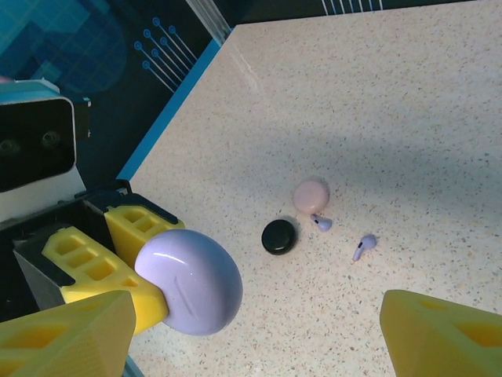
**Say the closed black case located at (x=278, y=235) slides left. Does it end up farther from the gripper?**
No.

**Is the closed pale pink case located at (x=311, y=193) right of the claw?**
Yes.

